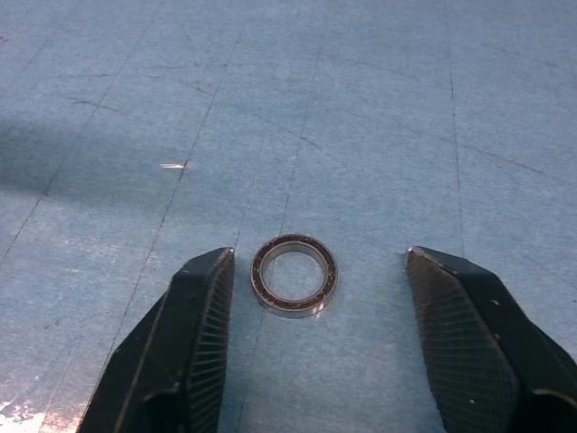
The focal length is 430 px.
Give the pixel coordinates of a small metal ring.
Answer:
[295,275]

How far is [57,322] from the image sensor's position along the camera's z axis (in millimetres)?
99

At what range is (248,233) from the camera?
0.11 m

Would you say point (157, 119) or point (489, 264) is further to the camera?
point (157, 119)

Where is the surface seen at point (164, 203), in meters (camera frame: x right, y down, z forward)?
(-0.035, -0.003, 0.119)

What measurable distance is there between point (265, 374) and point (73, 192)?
0.249 feet

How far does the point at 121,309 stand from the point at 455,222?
0.293 feet

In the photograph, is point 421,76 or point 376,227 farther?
point 421,76

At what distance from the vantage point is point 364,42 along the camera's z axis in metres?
0.17

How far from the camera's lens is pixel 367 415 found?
89 mm

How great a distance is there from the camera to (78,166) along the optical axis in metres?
0.13

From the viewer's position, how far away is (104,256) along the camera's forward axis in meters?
0.11

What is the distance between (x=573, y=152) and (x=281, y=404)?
11.5cm

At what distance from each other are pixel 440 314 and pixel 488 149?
0.07 m

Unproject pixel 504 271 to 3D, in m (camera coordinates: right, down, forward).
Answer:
(0.054, 0.014, 0.110)

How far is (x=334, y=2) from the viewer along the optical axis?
18.2 centimetres

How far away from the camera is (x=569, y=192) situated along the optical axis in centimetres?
12.6

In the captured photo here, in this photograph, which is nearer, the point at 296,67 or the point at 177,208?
the point at 177,208
